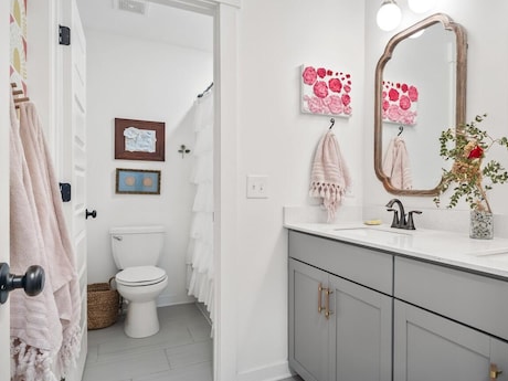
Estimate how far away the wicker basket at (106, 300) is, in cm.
268.6
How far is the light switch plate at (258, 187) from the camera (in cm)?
195.9
